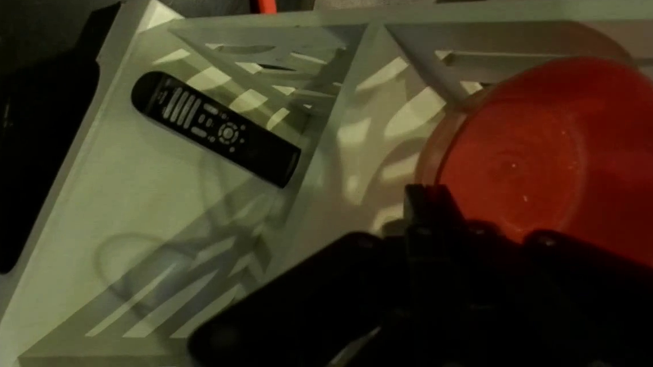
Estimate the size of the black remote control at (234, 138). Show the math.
Actual size ≈ 23.0 cm
Endpoints: (136, 83), (293, 171)
Apparent size = √((293 - 136)² + (171 - 83)²) = 180 px
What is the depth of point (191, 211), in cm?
52.2
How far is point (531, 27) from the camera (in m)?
0.198
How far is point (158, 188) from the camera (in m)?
0.487
